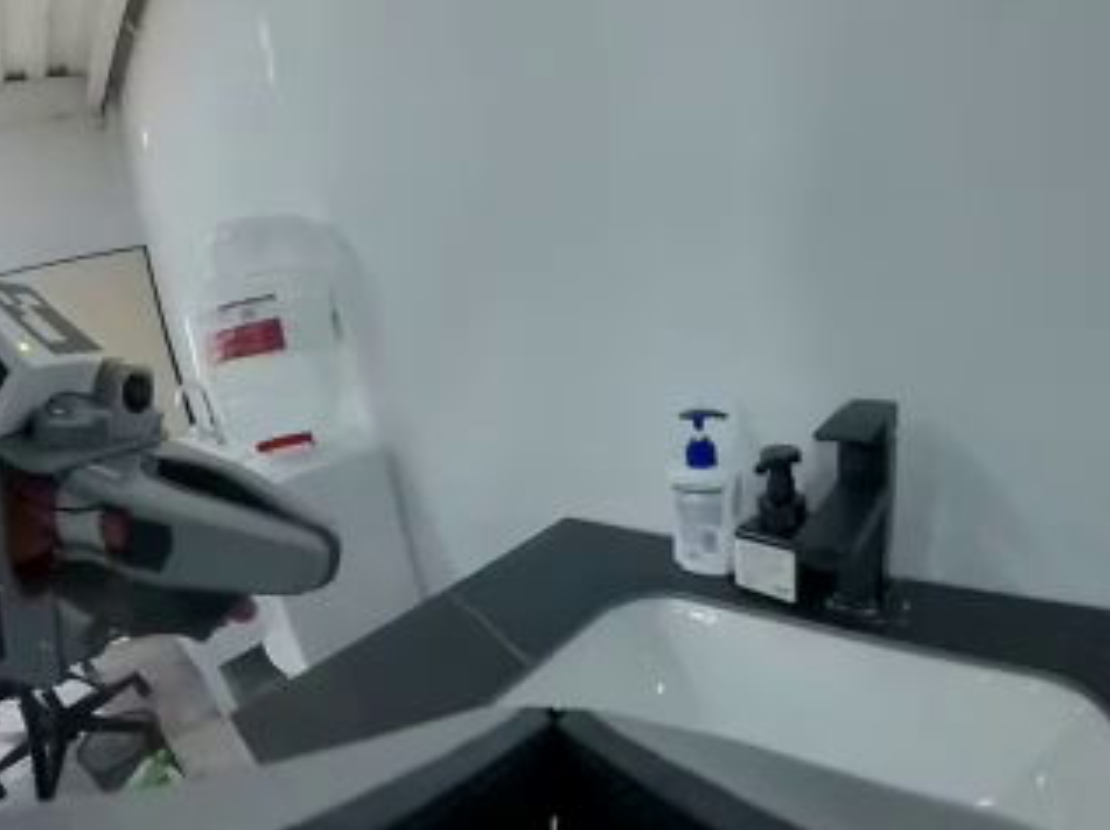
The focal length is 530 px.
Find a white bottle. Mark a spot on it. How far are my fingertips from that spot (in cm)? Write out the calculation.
Where the fingertips would meet: pixel (525, 690), depth ~ 10.7 cm
White bottle: pixel (705, 488), depth ~ 49.9 cm
Forward = object depth - fingertip depth = 49.9 - 10.7 = 39.2 cm
Right of the fingertips ~ 14.9 cm
Down from the fingertips ~ -0.8 cm
Straight-line distance = sqrt(forward**2 + right**2 + down**2) = sqrt(39.2**2 + 14.9**2 + (-0.8)**2) = 41.9 cm
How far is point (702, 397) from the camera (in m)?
0.540
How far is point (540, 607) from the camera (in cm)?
52.7
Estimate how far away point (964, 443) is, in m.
0.384
